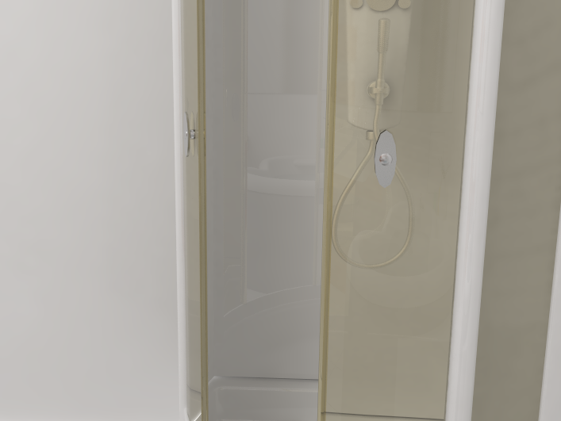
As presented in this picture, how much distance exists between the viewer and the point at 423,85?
1.31 metres

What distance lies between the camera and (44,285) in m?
2.38

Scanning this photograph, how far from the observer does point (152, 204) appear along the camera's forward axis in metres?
2.31

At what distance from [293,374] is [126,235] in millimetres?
730

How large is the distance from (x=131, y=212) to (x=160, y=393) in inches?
25.5

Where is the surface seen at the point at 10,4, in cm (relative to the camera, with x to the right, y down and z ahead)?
(-84, -64, 219)

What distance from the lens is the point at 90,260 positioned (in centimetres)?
235

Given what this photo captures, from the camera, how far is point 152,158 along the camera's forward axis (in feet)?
7.46

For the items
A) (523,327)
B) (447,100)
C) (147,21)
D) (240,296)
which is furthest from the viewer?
(240,296)

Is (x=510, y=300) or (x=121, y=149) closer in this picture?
(x=510, y=300)

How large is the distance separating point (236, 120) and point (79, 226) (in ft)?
2.09

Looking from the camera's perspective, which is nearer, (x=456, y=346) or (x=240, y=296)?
(x=456, y=346)

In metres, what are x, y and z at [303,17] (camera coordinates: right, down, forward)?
(0.07, -0.59, 2.14)

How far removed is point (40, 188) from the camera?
90.9 inches

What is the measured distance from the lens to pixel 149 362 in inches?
95.4

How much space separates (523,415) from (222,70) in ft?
4.32

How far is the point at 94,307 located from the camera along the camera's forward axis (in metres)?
2.39

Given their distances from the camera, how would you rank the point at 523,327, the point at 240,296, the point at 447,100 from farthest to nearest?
the point at 240,296
the point at 523,327
the point at 447,100

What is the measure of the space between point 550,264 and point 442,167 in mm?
297

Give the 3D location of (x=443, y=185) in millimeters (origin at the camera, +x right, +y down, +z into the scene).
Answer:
(310, -47, 1344)

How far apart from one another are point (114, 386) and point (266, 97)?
44.6 inches

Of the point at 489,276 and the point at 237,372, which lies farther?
the point at 237,372

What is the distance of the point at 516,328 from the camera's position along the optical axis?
4.61 ft
